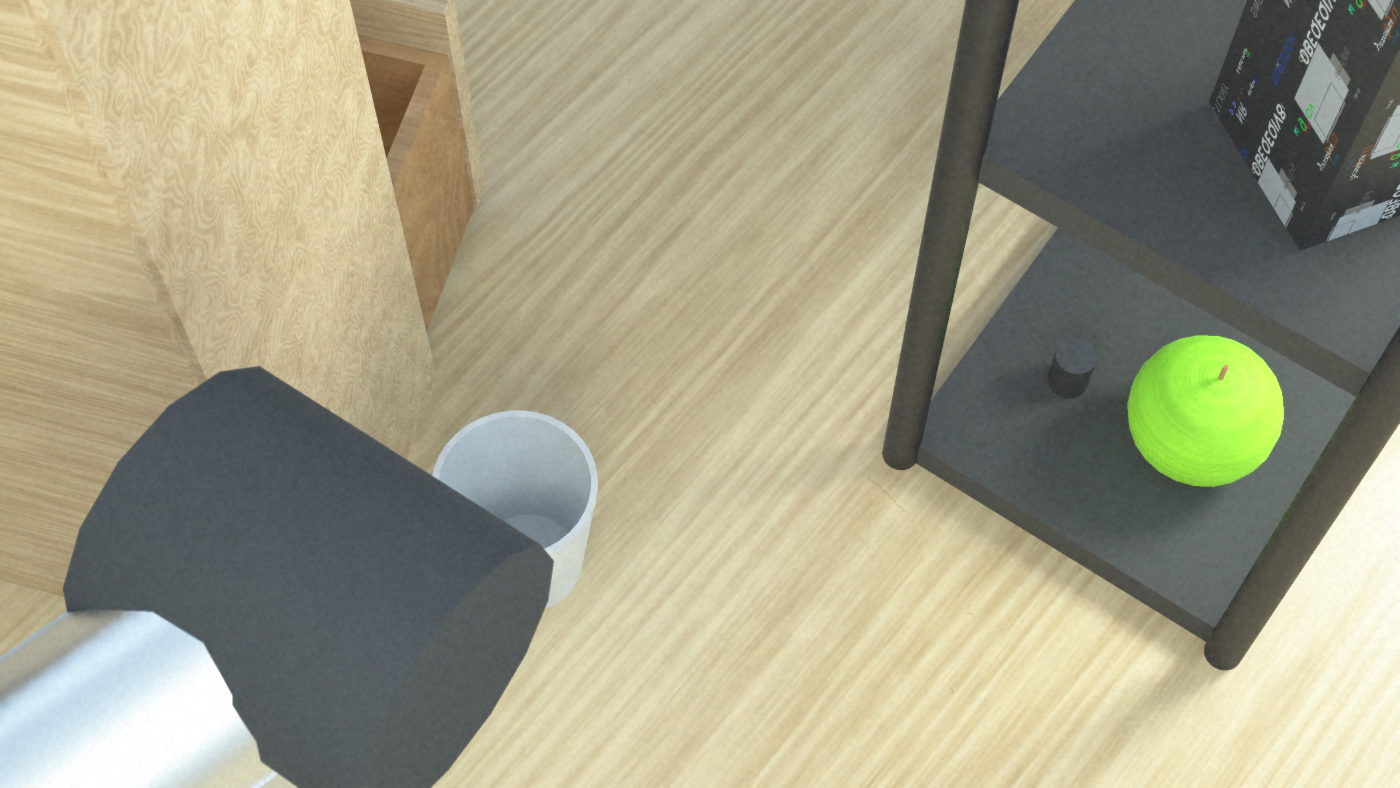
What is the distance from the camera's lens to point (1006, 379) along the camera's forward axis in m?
1.002

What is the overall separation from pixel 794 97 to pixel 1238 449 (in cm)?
31.2

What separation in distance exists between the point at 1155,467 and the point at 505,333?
32.0 centimetres

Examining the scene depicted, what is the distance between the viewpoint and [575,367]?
1024 millimetres

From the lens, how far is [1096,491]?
975mm

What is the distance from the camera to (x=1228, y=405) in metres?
0.925

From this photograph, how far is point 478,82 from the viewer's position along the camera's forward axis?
3.618 feet

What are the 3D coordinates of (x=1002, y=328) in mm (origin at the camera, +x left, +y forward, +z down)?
(-147, 1015, -32)

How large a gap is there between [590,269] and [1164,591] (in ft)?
1.058

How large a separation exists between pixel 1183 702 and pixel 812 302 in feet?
0.868

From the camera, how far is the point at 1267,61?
72.6cm

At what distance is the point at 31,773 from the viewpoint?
517 mm

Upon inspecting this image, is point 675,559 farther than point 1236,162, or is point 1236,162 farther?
point 675,559

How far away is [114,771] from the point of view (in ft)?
1.704

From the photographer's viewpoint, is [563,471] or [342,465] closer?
[342,465]

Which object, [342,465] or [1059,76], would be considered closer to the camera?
[342,465]

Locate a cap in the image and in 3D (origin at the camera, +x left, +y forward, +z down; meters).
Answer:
(1072, 368), at (-0.174, 0.976, -0.012)

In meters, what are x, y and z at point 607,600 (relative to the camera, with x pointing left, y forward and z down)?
(0.043, 0.968, 0.096)
